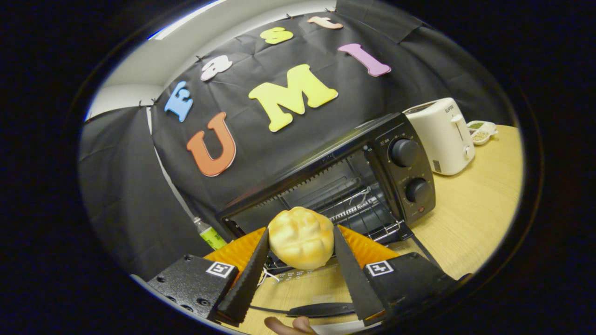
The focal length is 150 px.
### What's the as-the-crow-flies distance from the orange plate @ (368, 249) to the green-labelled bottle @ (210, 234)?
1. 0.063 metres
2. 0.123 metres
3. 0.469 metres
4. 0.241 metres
3.

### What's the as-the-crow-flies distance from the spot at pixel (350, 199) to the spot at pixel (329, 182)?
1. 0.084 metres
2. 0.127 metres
1.

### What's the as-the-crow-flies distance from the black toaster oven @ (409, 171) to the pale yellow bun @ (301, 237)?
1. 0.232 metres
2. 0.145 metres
2.

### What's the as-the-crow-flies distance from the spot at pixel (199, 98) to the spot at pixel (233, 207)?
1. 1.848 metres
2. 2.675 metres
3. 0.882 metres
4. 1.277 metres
3.

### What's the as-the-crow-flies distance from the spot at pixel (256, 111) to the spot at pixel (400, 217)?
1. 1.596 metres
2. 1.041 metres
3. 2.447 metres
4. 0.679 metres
4.

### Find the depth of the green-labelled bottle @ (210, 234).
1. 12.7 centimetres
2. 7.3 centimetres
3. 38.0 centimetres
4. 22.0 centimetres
3.

